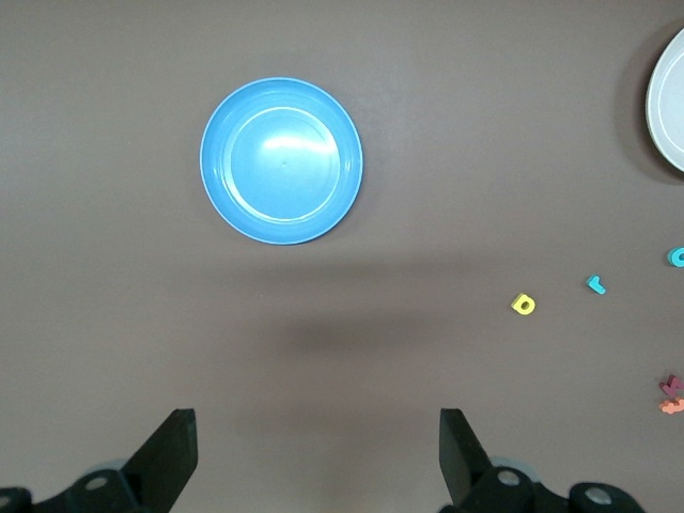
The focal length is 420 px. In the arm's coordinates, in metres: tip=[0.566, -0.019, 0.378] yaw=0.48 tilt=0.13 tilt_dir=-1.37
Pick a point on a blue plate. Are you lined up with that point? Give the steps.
Blue plate: at (281, 157)
Going straight down, the gripper lands at: (347, 245)
Offset right in the image ~ -0.081 m
Offset up in the image ~ 0.113 m
Image right, in the arm's axes = (cos(yaw), sin(yaw)) = (cos(0.48), sin(0.48)) = (0.887, 0.462)
Image up, in the arm's axes = (-sin(yaw), cos(yaw)) = (-0.462, 0.887)
Move = offset right * image right + offset up * image up = -0.081 * (0.887, 0.462) + 0.113 * (-0.462, 0.887) = (-0.124, 0.063) m
Goal = tip + move = (0.566, -0.019) + (-0.124, 0.063) = (0.442, 0.044) m
Length of the move = sqrt((-0.124)**2 + 0.063**2) = 0.139 m
Lined up (within 0.02 m)? 0.139 >= 0.02, so no
